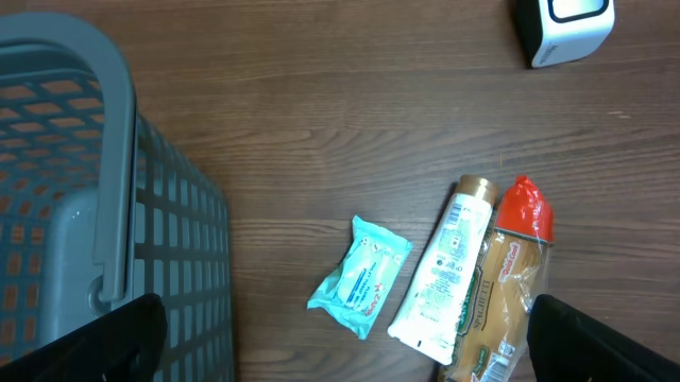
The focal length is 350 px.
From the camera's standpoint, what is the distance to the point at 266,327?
0.429 meters

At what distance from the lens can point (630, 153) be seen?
1.455 ft

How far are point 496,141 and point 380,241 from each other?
0.682ft

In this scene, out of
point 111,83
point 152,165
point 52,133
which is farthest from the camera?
point 52,133

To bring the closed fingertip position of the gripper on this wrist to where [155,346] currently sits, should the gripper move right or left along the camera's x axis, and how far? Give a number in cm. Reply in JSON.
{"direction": "left", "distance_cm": 4.7}

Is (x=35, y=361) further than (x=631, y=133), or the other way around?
(x=631, y=133)

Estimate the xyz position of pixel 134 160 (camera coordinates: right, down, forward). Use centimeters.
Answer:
(-11.3, -1.7, 18.7)

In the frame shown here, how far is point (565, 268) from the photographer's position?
42.0 cm

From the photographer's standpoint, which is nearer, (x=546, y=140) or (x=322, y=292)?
(x=322, y=292)

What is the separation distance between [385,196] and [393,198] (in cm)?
1.1

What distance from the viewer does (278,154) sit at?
0.475m

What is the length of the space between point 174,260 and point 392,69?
37.8 centimetres

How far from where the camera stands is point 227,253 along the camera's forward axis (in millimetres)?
408

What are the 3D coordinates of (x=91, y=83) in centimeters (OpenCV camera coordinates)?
(-17.4, -7.6, 23.9)

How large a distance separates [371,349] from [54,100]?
0.394 meters

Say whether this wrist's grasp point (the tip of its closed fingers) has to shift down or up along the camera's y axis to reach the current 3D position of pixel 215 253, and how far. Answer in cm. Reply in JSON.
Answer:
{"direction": "down", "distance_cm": 3.1}

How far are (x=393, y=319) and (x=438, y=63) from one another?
0.353 meters

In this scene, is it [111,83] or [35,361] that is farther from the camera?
[111,83]

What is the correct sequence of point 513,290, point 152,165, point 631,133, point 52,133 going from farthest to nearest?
point 631,133 > point 513,290 > point 52,133 > point 152,165

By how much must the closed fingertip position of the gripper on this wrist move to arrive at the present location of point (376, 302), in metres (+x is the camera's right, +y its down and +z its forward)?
(0.042, 0.096, 0.308)

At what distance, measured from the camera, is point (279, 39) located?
512 millimetres

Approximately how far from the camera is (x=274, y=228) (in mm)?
454

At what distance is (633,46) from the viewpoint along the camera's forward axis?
474 millimetres

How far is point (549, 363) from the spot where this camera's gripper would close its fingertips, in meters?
0.053

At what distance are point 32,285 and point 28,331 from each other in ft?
0.164

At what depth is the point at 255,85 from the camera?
49.9 centimetres

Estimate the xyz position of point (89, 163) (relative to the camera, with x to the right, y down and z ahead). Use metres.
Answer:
(-0.274, -0.030, 0.372)
